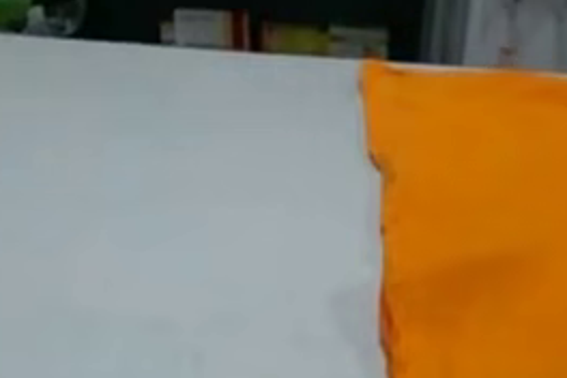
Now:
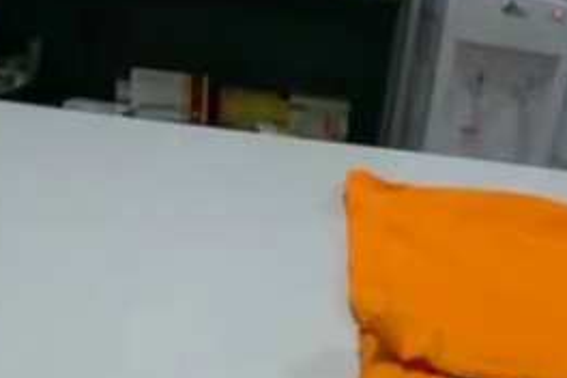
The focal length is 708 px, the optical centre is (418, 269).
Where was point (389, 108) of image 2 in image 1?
[427, 34]
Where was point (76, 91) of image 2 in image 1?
[124, 36]
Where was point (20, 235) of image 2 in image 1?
[92, 150]
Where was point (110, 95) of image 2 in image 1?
[156, 38]
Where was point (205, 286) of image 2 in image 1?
[253, 186]
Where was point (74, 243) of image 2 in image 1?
[138, 156]
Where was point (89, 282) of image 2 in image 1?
[154, 186]
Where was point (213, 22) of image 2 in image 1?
out of view
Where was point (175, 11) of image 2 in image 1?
out of view
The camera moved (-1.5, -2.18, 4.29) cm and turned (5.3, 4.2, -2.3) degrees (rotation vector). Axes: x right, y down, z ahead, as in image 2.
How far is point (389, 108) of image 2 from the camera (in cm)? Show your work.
Match in image 1: (427, 34)
Lens distortion: small
Without the rotation = (427, 34) rotated by (-5.3, -4.2, 2.3) degrees = (383, 104)
Shift in x = 383 - 389 = -6 px, too small to triangulate
Depth by eye ≈ 172.1 cm
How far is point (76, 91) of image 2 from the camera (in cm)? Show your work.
Match in image 1: (124, 36)
Lens distortion: small
Without the rotation = (124, 36) rotated by (-5.3, -4.2, 2.3) degrees = (79, 88)
Shift in x = 79 - 76 = 3 px, too small to triangulate
Depth by eye ≈ 173.0 cm
